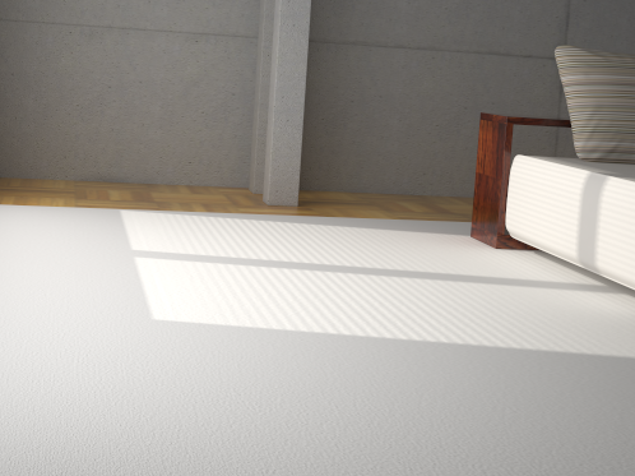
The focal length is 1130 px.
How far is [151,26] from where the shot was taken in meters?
7.87

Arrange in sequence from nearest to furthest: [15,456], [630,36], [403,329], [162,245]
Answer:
[15,456] → [403,329] → [162,245] → [630,36]

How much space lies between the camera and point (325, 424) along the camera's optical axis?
9.69 feet

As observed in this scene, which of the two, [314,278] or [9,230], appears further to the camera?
[9,230]

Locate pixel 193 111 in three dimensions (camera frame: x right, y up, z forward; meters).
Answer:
(-0.89, 0.91, 8.03)

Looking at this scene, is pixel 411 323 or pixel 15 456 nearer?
pixel 15 456

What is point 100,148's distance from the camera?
26.0ft

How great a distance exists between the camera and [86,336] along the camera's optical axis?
3.67m

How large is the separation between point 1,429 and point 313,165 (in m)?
5.67

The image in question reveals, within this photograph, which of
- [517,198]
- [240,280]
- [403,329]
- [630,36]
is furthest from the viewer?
[630,36]

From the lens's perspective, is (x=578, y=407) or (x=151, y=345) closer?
(x=578, y=407)

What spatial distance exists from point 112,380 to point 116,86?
4975 mm

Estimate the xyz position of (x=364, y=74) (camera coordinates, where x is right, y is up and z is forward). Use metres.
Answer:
(0.34, 1.20, 8.25)

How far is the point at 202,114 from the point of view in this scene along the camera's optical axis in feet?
26.4

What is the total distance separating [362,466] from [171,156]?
5610mm

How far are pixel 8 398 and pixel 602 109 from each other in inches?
151

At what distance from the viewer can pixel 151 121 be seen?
797 centimetres

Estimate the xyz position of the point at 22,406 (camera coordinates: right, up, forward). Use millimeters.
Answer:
(-762, -433, 2924)

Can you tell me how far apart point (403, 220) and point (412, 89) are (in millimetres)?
1658

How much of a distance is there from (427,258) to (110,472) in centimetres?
332

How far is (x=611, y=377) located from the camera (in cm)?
363

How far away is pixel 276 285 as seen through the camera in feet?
15.5

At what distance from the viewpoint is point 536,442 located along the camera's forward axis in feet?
9.63
